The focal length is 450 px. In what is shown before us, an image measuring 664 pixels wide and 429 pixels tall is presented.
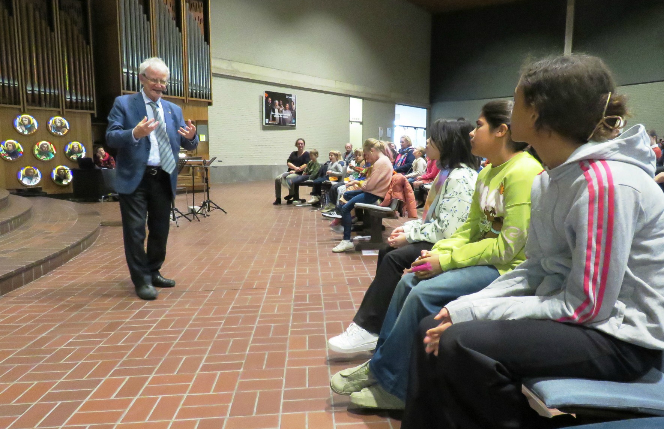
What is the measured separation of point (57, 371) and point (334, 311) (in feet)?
5.41

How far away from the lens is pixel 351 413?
1.99 m

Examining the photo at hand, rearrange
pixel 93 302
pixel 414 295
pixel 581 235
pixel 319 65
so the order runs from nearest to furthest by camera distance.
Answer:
pixel 581 235 < pixel 414 295 < pixel 93 302 < pixel 319 65

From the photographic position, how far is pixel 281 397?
6.96ft

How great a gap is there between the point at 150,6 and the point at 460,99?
45.1 feet

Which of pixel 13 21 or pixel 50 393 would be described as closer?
pixel 50 393

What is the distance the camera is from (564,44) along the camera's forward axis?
16724 millimetres

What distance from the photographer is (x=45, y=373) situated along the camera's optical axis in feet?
7.83

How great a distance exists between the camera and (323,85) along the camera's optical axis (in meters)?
16.0

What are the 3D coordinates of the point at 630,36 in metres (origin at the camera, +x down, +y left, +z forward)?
(-6.03, -10.12, 15.06)

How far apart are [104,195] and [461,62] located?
16.1 metres

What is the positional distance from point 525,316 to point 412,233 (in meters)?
1.14

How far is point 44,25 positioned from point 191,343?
352 inches

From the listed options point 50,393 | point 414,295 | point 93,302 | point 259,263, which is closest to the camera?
point 414,295

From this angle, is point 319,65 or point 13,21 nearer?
point 13,21

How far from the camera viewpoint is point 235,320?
3.07m

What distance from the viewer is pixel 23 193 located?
8608 mm

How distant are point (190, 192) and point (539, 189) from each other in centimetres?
1047

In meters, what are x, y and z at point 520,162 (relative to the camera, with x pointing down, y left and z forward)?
(-0.21, -0.77, 1.82)

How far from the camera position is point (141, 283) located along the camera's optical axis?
11.7ft

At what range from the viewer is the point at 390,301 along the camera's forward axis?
6.77 ft

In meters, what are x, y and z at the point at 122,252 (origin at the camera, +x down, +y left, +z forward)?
(0.41, 2.27, 4.99)

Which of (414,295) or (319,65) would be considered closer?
(414,295)
